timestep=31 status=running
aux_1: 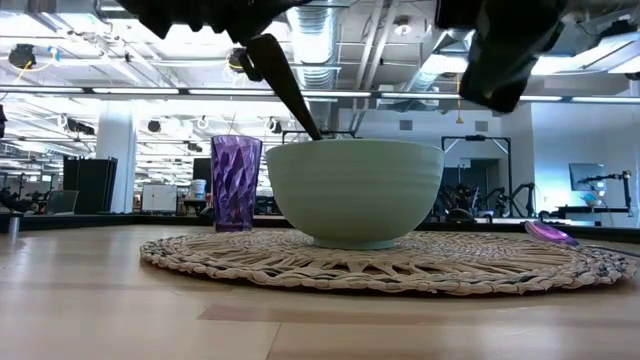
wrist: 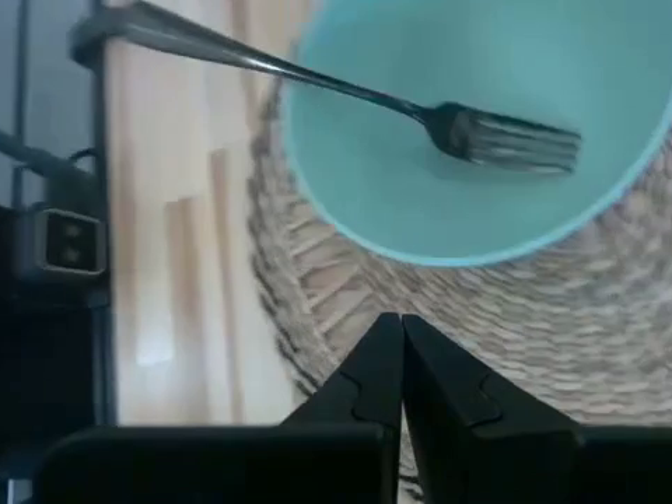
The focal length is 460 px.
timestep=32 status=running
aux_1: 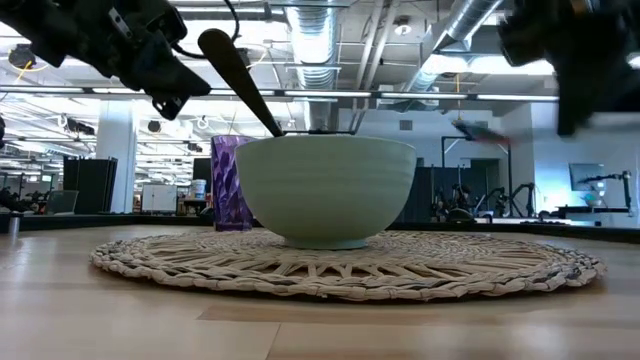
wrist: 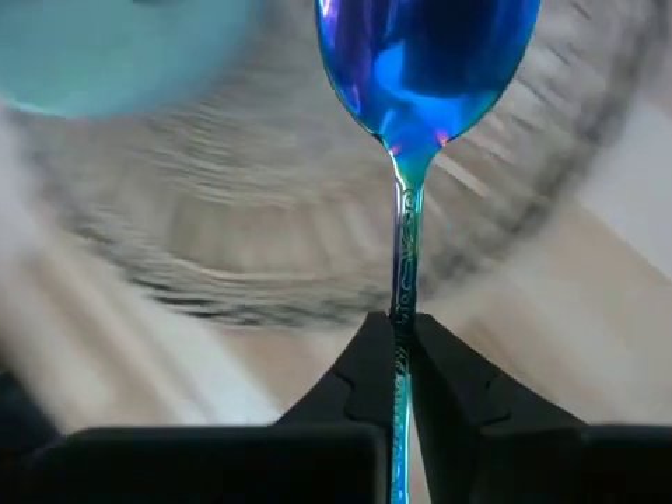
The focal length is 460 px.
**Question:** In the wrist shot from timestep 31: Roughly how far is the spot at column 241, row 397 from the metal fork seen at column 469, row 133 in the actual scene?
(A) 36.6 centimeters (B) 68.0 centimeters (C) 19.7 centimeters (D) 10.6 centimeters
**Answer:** C

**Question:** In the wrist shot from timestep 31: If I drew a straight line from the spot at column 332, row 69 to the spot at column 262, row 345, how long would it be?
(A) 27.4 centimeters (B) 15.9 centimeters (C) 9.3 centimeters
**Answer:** B

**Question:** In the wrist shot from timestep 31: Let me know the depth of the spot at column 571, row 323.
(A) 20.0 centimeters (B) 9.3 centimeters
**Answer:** A

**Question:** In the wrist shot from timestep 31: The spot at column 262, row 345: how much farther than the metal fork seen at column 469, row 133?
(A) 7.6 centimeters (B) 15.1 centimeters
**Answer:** A

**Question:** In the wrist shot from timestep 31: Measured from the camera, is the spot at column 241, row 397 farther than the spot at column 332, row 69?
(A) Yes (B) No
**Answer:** A

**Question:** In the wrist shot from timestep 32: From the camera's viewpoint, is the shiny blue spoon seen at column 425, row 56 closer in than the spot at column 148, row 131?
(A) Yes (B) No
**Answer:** A

